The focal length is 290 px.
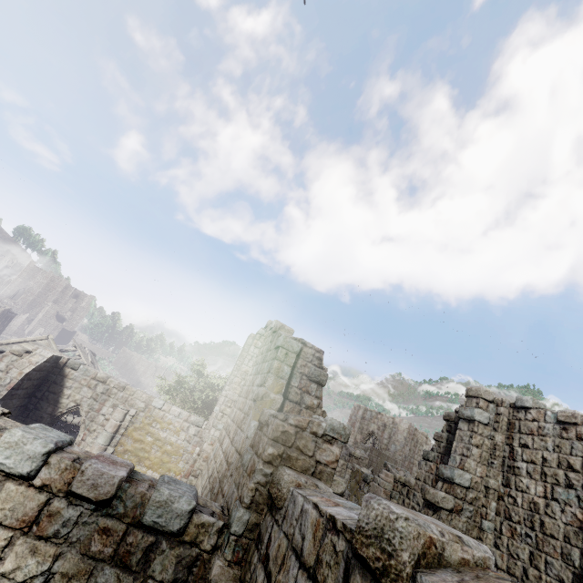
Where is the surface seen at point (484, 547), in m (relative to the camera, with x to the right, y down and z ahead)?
(1.38, 1.84, 2.09)

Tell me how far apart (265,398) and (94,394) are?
1296cm

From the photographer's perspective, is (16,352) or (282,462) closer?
(282,462)

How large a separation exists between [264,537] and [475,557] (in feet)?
9.98

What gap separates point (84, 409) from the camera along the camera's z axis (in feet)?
52.6

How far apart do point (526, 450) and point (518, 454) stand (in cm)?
33

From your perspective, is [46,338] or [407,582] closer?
[407,582]

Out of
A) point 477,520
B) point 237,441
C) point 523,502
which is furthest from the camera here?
point 477,520

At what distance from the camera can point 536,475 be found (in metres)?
9.67

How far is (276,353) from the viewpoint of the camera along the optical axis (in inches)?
391

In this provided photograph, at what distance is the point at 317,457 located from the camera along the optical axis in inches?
195

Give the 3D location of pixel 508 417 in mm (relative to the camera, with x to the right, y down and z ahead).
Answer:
(8501, 4937, 11406)

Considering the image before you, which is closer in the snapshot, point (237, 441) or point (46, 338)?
point (237, 441)

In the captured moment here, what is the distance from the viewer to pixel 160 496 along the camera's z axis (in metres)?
4.40

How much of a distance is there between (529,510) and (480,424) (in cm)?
276

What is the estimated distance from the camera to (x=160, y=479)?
4895 mm

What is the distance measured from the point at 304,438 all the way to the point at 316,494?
4.10 ft

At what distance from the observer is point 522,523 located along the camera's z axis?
9.39 m

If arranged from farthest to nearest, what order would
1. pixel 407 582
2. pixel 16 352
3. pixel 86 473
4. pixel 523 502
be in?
pixel 16 352 → pixel 523 502 → pixel 86 473 → pixel 407 582

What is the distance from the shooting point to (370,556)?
209 centimetres

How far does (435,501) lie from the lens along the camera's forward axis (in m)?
10.2

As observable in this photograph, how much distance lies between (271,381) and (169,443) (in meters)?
11.5

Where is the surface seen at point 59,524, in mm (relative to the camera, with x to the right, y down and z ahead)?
(-3212, 3225, 4039)
